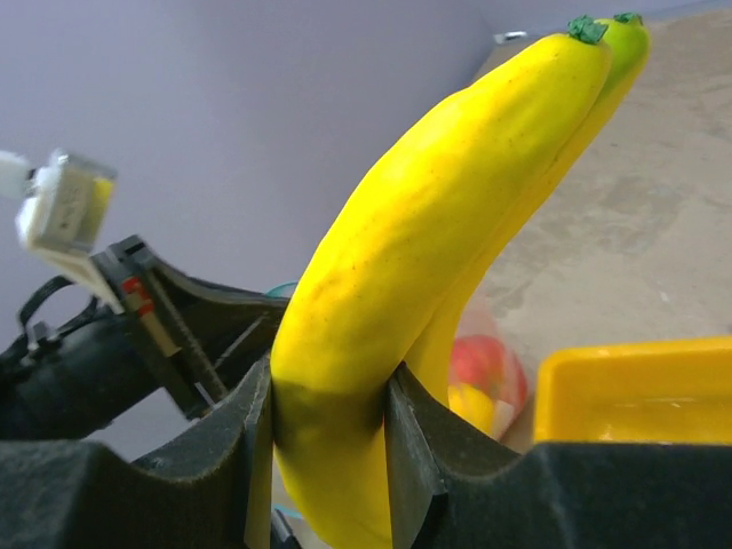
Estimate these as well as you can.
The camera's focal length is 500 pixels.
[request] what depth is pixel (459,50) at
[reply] 0.786 meters, roughly.
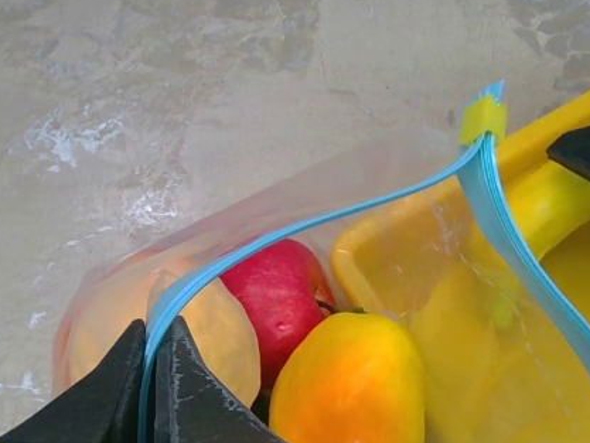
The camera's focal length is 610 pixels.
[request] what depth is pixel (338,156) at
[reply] 0.395 meters, roughly.
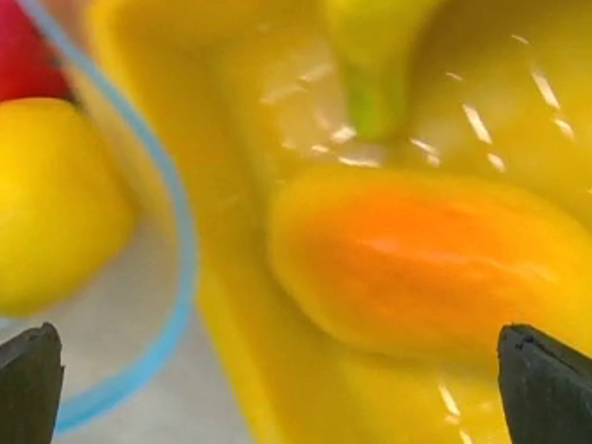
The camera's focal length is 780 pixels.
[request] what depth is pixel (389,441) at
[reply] 0.286 meters, roughly.
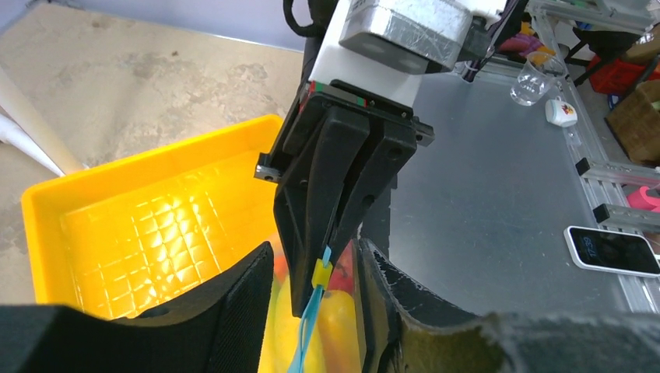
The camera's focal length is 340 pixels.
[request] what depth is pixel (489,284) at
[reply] 0.515 meters, roughly.
